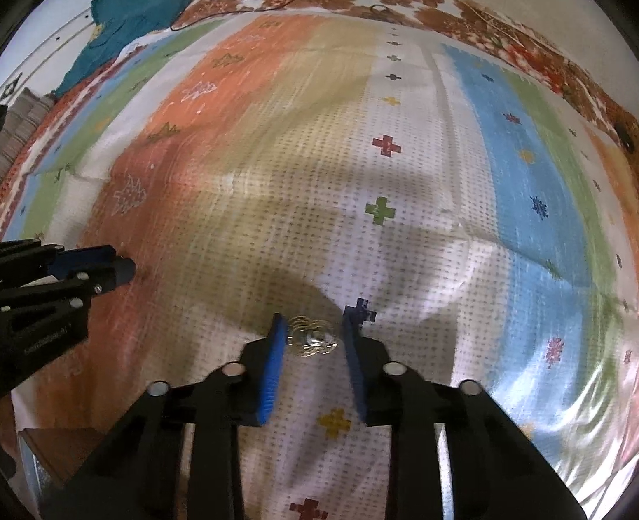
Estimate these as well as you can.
The range from the camera to point (492, 307) is 11.6 cm.
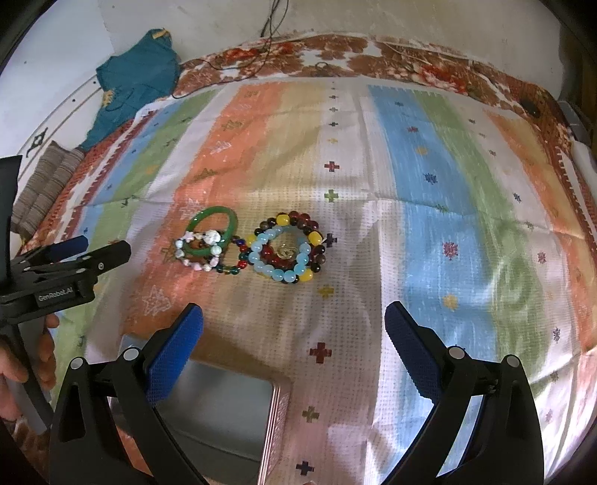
The range from the camera to point (419, 231) is 23.1 cm.
